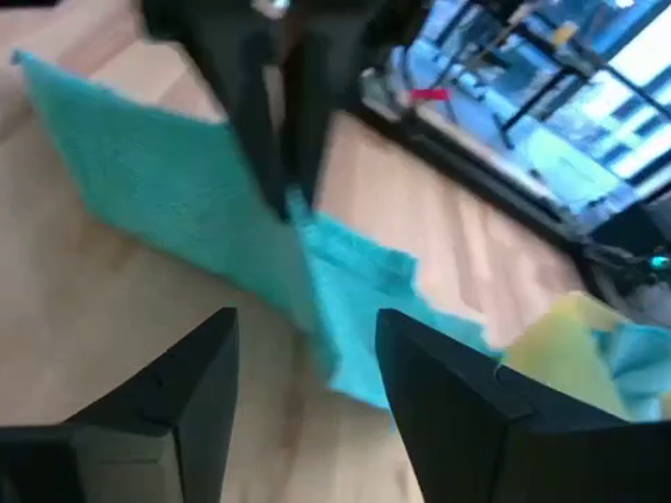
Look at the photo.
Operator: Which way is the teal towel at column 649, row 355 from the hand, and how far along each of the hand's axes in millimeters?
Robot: right: 257 mm; down: 129 mm; forward: 180 mm
